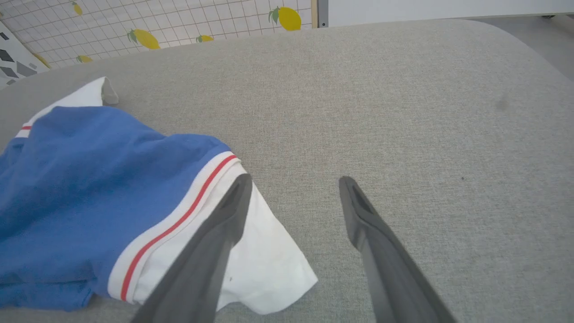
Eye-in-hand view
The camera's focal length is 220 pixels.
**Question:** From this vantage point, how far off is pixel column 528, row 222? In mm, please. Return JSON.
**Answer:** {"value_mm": 160}

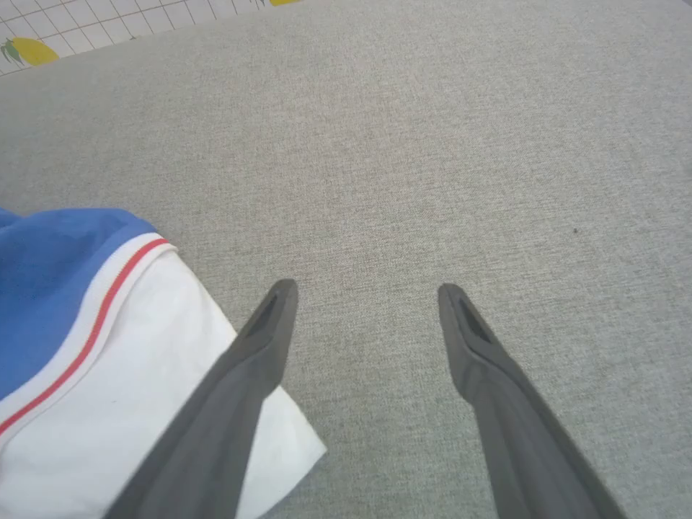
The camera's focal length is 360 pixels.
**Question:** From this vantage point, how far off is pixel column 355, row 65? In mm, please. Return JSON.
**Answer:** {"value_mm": 249}

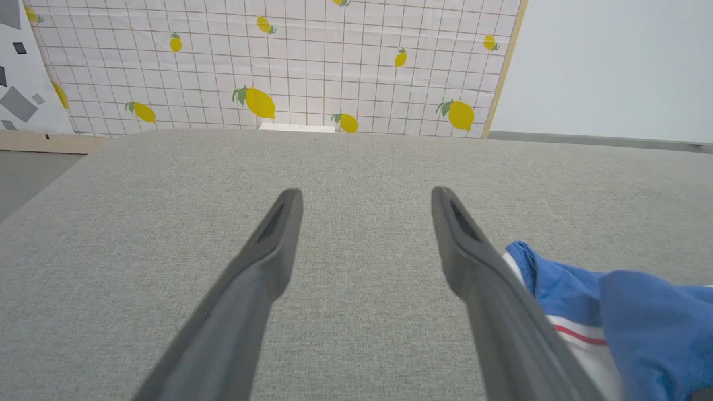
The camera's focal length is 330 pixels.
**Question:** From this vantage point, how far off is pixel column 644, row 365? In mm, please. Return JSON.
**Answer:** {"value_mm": 176}

